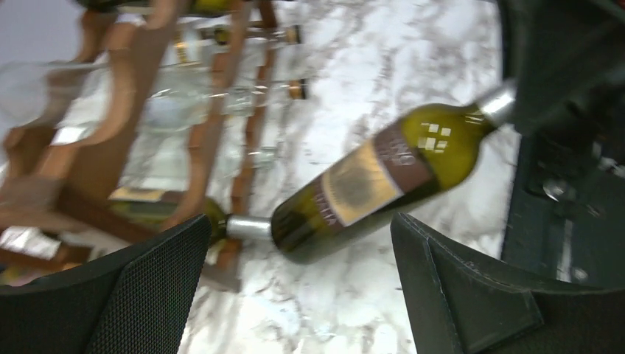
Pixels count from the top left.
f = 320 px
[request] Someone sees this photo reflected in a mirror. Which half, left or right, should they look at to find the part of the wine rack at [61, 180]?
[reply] Right
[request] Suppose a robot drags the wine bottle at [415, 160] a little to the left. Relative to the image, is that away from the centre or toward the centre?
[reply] Toward the centre
